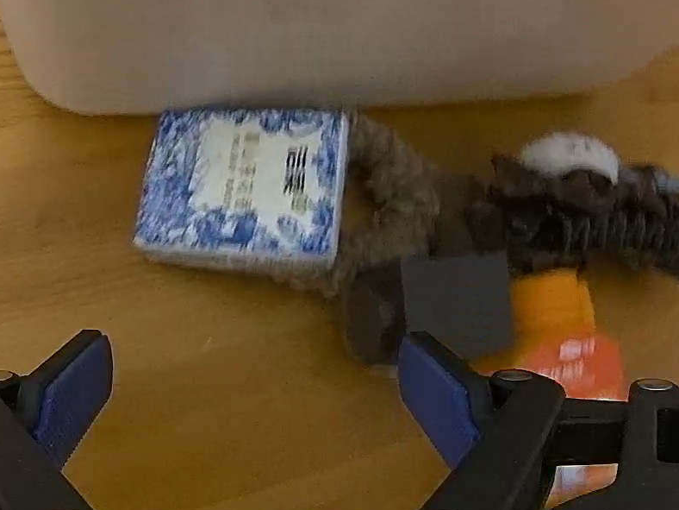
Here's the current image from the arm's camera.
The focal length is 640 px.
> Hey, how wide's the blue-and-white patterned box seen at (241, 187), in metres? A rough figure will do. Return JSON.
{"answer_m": 0.06}
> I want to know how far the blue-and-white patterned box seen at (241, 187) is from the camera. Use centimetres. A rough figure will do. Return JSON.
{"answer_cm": 20}
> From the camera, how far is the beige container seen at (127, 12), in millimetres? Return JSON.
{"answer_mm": 154}
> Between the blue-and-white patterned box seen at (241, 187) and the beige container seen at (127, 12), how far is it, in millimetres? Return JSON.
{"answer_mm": 71}
